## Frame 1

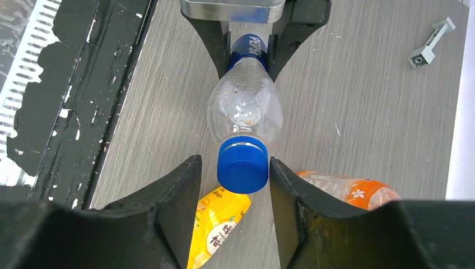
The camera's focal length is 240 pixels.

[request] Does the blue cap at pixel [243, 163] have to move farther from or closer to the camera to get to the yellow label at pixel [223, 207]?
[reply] farther
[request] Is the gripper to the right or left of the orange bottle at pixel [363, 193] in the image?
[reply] left
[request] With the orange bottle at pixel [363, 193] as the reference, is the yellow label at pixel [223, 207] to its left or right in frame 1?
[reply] left
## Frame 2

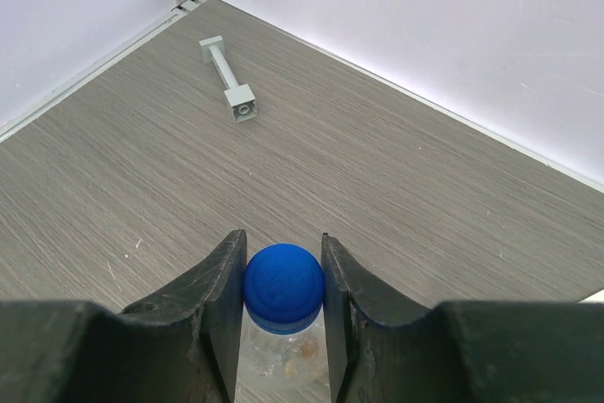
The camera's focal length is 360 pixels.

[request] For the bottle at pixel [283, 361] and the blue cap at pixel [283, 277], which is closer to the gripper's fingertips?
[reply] the blue cap
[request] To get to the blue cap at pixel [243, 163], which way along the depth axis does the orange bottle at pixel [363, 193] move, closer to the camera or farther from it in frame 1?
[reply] closer
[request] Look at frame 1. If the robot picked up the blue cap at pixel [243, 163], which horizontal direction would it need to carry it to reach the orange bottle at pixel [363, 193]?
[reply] right
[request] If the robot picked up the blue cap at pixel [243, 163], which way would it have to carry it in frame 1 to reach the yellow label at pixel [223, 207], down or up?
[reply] down
